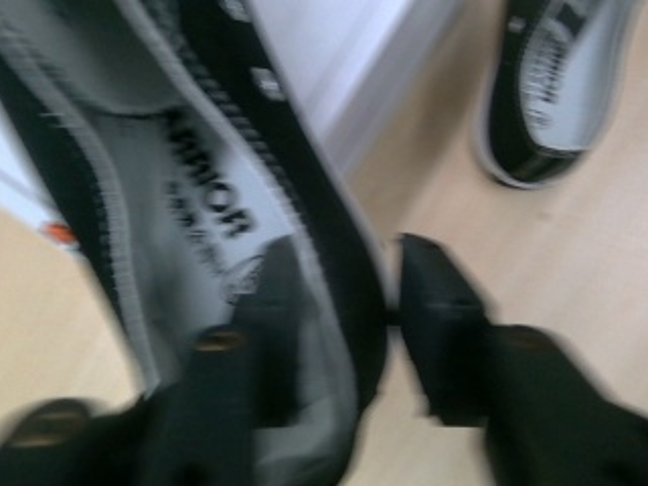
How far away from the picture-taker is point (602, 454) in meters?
0.051

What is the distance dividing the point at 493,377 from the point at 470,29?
29.3 cm

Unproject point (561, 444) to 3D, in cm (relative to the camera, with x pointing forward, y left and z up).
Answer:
(5.2, -2.8, -2.4)

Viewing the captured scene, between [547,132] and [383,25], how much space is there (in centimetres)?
19.4

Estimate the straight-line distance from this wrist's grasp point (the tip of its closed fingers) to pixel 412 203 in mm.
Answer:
205

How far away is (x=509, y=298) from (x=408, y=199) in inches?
3.85

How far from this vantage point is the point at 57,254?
328mm

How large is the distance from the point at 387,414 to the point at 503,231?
0.153 m

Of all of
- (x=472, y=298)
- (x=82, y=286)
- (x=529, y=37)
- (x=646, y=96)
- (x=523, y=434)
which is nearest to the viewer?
(x=523, y=434)

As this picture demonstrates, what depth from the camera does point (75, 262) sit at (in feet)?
1.071

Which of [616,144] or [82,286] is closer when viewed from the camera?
[616,144]

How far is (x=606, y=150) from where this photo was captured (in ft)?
0.974

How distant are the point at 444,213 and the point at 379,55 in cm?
18.5

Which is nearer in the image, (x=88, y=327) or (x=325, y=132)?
(x=325, y=132)

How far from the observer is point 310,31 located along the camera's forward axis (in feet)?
0.454

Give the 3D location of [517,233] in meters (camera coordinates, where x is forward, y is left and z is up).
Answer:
(0.304, -0.132, 0.006)

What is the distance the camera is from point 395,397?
0.319 meters

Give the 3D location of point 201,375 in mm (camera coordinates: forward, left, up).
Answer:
(63, 18, -19)

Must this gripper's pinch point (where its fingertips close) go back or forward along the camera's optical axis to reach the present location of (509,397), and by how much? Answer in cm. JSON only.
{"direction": "back", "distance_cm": 5.3}

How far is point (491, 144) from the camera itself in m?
0.270

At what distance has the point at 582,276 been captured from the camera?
0.303m

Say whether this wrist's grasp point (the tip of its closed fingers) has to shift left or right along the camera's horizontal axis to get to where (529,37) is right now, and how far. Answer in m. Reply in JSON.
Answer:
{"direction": "right", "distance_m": 0.105}

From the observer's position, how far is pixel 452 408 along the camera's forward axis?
0.080 meters

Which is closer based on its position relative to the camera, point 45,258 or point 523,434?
point 523,434

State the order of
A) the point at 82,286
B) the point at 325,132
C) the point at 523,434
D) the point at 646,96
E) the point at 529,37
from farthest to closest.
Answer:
the point at 82,286 > the point at 646,96 > the point at 529,37 > the point at 325,132 > the point at 523,434

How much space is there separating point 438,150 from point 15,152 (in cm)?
24.5

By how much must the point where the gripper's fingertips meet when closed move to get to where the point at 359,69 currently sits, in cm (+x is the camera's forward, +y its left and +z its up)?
(2.4, -0.6, 6.2)
